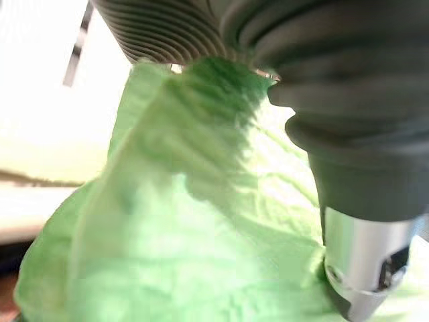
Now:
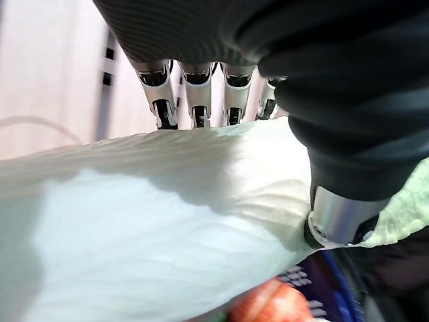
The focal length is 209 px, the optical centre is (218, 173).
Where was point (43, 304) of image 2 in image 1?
out of view
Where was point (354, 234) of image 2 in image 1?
on the gripper
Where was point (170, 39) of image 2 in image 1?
on the gripper
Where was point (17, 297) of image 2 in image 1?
out of view
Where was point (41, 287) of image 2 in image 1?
out of view
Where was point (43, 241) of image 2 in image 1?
out of view
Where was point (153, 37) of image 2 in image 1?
on the gripper
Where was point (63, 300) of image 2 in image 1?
out of view
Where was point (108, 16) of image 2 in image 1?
on the gripper
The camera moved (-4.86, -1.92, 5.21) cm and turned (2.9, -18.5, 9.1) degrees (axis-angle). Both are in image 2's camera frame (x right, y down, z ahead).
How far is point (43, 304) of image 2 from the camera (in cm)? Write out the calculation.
Same point in image 1: out of view, so can't triangulate
Depth ≈ 7.8 cm
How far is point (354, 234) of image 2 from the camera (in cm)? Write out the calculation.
Same point in image 1: it moves with the camera, so can't triangulate
Depth ≈ 8.4 cm
